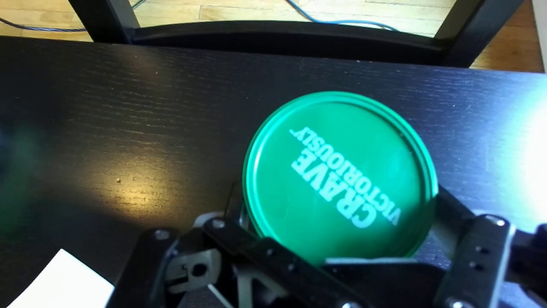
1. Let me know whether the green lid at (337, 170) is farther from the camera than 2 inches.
Yep
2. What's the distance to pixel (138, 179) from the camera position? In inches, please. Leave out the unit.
10.7
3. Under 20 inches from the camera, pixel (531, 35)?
Nope
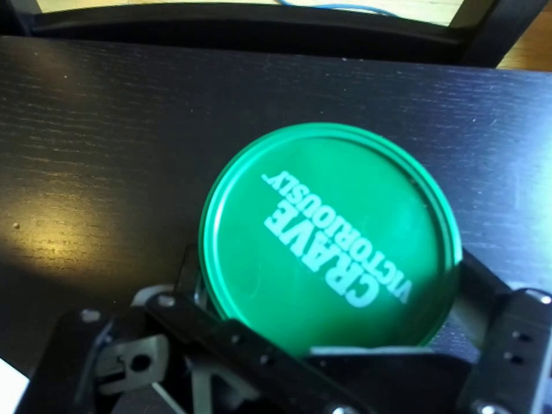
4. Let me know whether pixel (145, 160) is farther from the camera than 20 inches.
Nope
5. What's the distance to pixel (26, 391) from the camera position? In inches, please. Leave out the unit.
3.2
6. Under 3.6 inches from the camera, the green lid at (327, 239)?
Nope
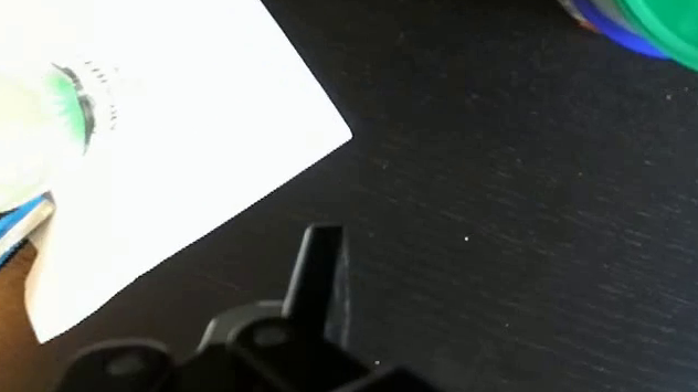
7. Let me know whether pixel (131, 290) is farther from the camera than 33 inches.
Nope
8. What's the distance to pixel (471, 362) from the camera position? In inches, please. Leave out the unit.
14.4
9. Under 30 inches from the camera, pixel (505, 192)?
Yep
